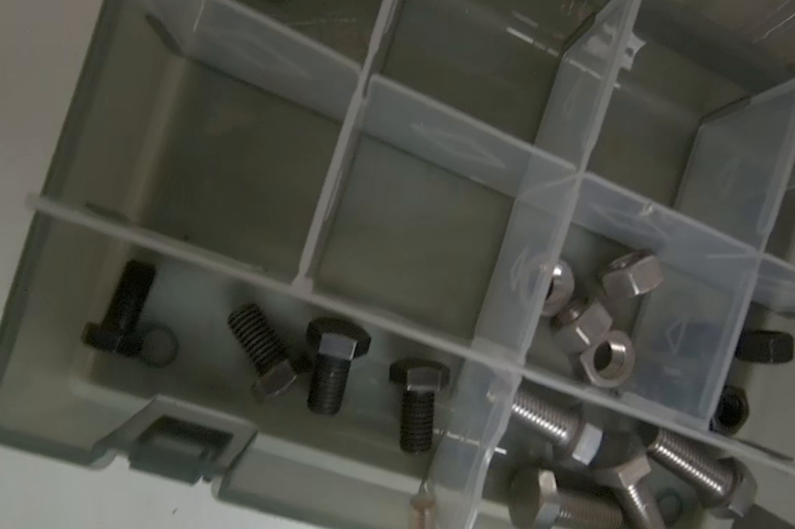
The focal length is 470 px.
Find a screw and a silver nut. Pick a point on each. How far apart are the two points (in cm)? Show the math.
Screw: pixel (423, 377), depth: about 18.0 cm
Silver nut: pixel (631, 277), depth: about 19.2 cm
Difference across the image: about 9.2 cm
Depth difference = 19.2 - 18.0 = 1.2 cm
Distance = sqrt(difference across the image^2 + depth difference^2) = sqrt(9.2^2 + 1.2^2) = 9.3 cm
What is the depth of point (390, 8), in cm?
13.7
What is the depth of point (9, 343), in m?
0.135
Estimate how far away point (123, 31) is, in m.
0.140
